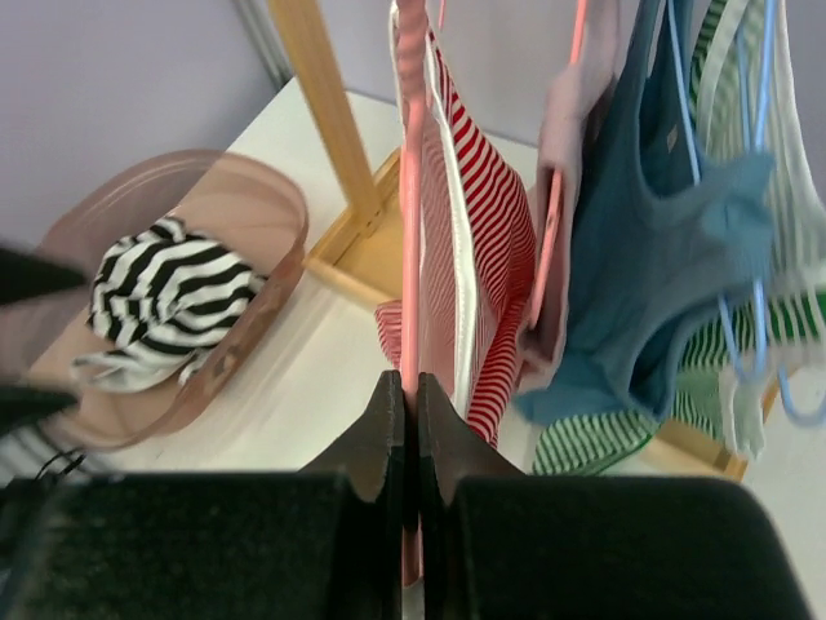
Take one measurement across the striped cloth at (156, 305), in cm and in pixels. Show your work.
Real size: about 25.5 cm
Edge pixels: (95, 388), (208, 237)
Apparent size = sqrt((208 - 95)^2 + (388 - 237)^2) = 189 px
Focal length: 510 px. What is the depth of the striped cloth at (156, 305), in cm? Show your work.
Distance from the camera = focal length * real size / apparent size = 510 * 25.5 / 189 = 68.8 cm
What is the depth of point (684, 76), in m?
0.332
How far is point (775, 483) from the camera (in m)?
0.528
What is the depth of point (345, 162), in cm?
62.5
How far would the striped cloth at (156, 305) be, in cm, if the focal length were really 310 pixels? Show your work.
Distance from the camera = focal length * real size / apparent size = 310 * 25.5 / 189 = 41.8 cm
